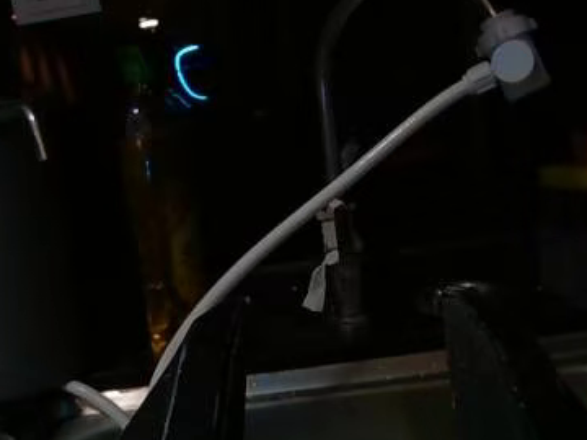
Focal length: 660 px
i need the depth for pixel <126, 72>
Around 56.5 cm.
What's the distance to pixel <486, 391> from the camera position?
Around 8.5 cm.
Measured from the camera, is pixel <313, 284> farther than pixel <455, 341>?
Yes.
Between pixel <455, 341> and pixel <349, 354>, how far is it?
Around 47.9 cm.
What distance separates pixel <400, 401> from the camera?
Around 54.6 cm.
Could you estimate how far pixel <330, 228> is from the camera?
Around 58.6 cm.
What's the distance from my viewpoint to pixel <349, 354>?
Around 57.1 cm.
